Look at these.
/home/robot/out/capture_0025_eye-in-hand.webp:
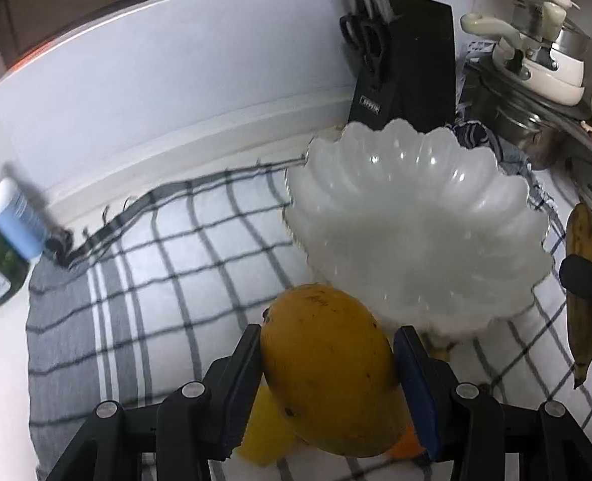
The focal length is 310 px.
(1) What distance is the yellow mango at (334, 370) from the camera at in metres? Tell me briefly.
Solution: Maybe 0.088m.
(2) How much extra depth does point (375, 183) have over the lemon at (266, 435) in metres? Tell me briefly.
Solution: 0.186m farther.
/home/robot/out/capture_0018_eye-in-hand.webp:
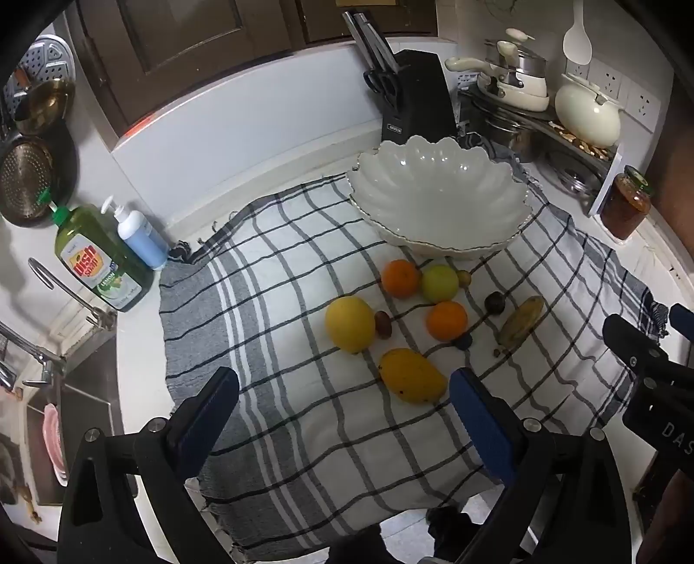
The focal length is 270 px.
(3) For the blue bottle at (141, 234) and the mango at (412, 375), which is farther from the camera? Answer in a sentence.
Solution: The blue bottle sits farther back.
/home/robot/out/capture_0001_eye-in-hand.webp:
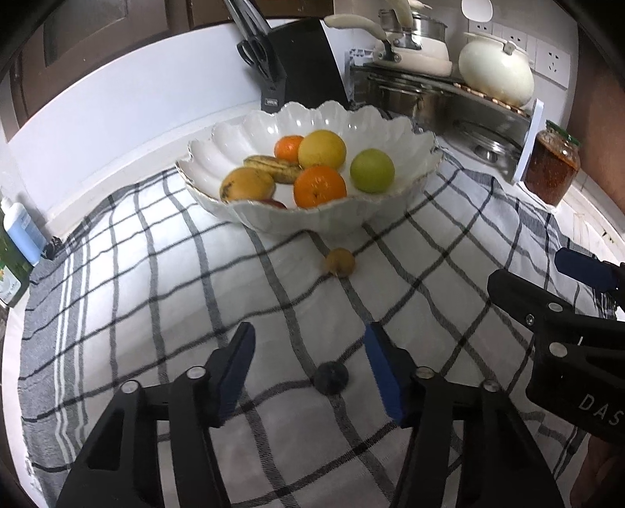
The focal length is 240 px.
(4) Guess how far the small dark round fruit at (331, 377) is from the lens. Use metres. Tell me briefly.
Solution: About 0.130m from the camera.
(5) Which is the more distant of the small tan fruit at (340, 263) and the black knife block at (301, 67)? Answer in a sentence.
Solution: That's the black knife block.
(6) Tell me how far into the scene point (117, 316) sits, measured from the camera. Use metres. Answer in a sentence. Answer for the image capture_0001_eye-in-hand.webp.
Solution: I'd estimate 0.172m.
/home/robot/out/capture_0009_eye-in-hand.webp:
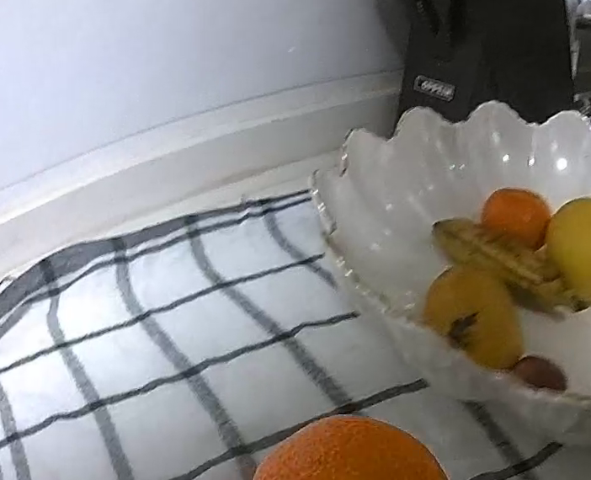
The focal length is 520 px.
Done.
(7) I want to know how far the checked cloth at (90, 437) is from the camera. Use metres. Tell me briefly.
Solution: 0.233m from the camera.
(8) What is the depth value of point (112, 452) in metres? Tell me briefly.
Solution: 0.224m, roughly.
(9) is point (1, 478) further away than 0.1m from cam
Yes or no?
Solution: Yes
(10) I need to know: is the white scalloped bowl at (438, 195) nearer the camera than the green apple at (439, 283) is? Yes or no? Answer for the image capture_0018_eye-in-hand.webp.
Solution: No
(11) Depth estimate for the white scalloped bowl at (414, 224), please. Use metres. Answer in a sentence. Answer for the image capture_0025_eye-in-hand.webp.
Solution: I'd say 0.340m.
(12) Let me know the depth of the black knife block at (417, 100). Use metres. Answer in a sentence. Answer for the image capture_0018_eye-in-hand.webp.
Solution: The camera is 0.376m from the black knife block at (417, 100).
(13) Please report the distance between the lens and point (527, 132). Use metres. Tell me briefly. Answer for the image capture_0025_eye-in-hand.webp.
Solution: About 0.366m from the camera.
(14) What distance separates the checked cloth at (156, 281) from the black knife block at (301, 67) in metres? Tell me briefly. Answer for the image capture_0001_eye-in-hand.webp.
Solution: Around 0.375m.
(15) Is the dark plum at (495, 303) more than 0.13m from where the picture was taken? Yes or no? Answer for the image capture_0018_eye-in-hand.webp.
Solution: Yes
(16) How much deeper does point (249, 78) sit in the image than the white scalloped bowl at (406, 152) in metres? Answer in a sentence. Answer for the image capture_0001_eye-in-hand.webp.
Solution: Point (249, 78) sits 0.102m further back.
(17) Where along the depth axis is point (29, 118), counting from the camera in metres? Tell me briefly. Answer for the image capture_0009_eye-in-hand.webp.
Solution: About 0.349m from the camera.
